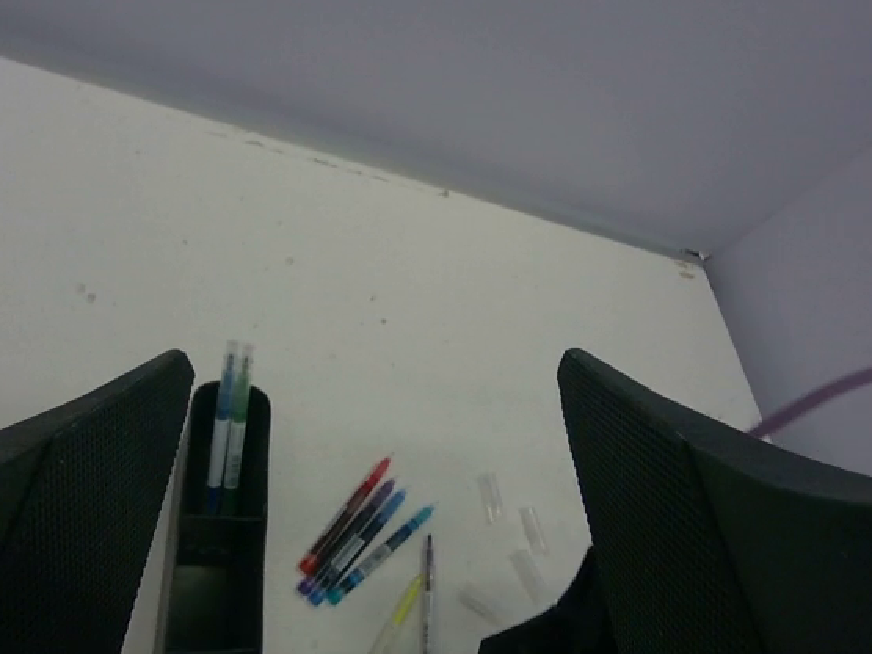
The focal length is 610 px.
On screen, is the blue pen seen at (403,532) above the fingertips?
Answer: Nope.
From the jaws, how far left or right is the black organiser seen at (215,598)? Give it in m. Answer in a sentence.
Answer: The TCP must translate sideways to align with the black organiser seen at (215,598), by 0.118 m left.
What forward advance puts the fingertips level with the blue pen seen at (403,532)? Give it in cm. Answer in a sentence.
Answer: The axial distance from the jaws to the blue pen seen at (403,532) is 10.4 cm.
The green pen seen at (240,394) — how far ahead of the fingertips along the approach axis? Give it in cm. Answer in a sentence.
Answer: In the gripper's forward direction, the gap from the tips to the green pen seen at (240,394) measures 13.4 cm.
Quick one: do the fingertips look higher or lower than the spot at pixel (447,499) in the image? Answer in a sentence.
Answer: The fingertips are higher in the image.
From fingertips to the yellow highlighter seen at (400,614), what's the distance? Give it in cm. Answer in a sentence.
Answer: The Euclidean distance from the gripper fingertips to the yellow highlighter seen at (400,614) is 38.0 cm.
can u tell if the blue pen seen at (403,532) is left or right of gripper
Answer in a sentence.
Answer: Aligning the TCP with the blue pen seen at (403,532) requires a shift to the right.
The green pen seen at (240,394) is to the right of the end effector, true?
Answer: Nope
